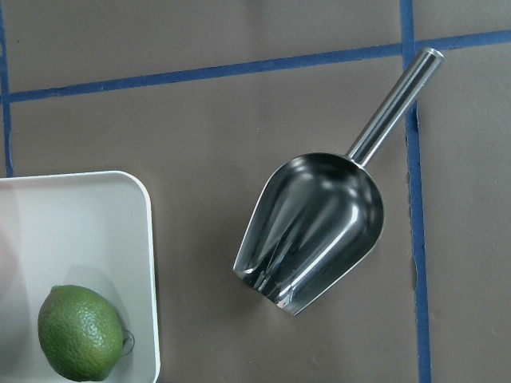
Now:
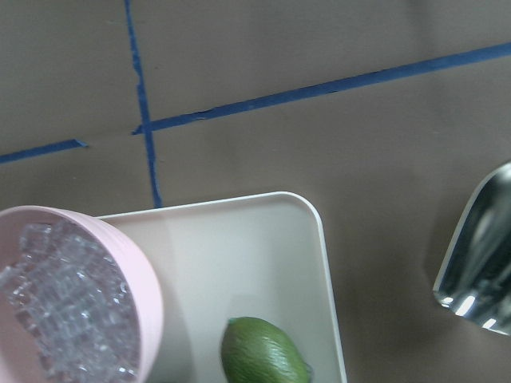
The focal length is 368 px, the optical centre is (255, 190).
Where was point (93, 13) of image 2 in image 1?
out of view
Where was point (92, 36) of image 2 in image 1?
out of view
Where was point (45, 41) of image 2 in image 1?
out of view
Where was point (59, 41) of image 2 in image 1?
out of view
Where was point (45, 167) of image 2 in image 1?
out of view
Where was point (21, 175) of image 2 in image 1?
out of view
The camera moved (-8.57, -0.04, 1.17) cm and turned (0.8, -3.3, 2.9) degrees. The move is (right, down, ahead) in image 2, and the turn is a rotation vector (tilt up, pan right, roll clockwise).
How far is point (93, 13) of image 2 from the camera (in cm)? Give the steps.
Same point in image 1: out of view, so can't triangulate
Depth by eye ≈ 39.4 cm
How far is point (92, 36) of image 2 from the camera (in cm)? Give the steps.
Same point in image 1: out of view, so can't triangulate
Depth by eye ≈ 39.6 cm
